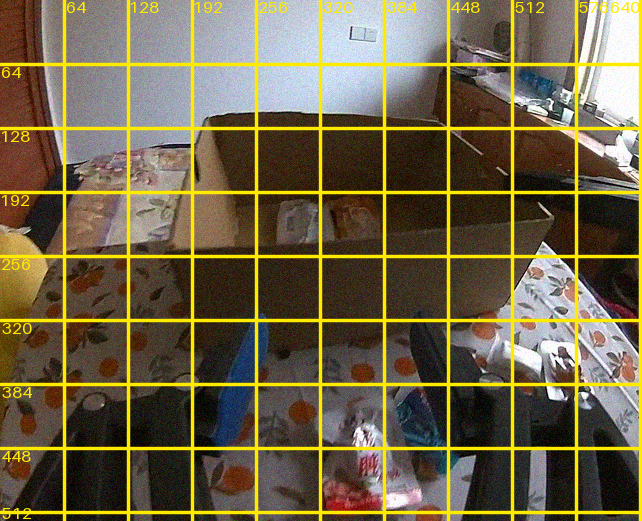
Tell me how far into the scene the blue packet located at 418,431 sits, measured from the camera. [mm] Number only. 212
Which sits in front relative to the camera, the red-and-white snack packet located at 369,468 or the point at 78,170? red-and-white snack packet located at 369,468
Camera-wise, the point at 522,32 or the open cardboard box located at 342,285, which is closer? open cardboard box located at 342,285
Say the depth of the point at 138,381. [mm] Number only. 231
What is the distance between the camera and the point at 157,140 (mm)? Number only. 1741
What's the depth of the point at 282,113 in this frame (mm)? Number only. 354
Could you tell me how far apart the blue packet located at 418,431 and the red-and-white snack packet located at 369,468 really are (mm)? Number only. 46
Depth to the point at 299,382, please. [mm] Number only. 252
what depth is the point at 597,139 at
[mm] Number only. 1150
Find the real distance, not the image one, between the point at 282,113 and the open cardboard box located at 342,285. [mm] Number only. 235
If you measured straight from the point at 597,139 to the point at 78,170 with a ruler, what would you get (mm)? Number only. 2246
